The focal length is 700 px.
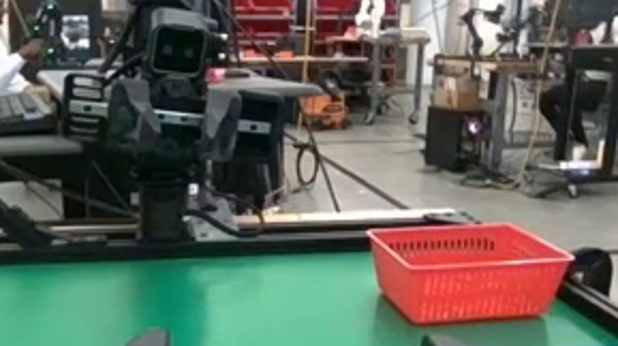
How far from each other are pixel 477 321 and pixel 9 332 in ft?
1.445

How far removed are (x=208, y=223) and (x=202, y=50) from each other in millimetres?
311

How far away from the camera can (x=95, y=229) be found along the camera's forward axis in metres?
0.831

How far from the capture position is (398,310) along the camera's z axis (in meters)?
0.693

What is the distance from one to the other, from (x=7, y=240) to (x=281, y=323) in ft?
1.239

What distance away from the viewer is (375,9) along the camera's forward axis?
4732 mm

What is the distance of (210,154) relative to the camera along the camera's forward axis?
583mm

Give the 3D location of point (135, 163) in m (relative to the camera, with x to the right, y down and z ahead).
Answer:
(-0.191, -0.010, 0.748)

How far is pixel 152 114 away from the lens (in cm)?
56.2

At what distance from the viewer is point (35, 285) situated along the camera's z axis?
2.335 ft

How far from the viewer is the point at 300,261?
0.823 metres

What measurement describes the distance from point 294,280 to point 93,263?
237 mm

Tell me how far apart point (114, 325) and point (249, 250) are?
0.239 m

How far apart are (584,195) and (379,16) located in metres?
1.780

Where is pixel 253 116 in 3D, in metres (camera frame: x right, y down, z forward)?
(-0.049, -0.048, 0.601)

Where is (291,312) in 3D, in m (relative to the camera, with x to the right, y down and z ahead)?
(-0.018, 0.138, 0.675)

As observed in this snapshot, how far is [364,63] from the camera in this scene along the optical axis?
4792 millimetres

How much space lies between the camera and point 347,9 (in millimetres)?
4749
